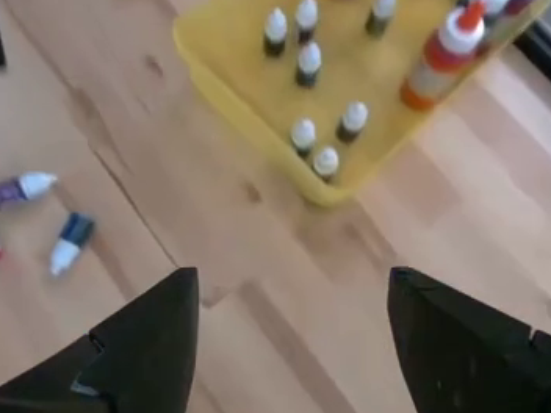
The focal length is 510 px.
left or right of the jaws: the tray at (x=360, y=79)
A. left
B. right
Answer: B
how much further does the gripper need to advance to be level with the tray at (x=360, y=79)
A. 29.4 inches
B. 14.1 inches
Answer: B
